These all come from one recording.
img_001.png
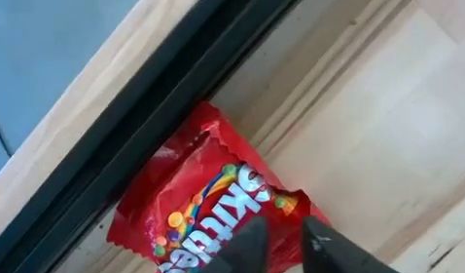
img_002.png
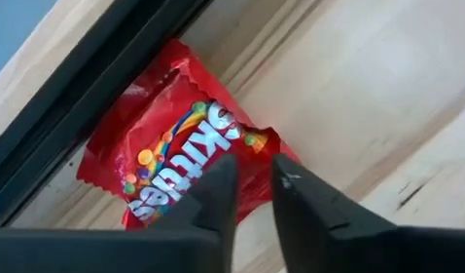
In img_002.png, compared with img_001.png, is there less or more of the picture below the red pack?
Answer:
more
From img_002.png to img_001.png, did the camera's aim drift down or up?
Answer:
up
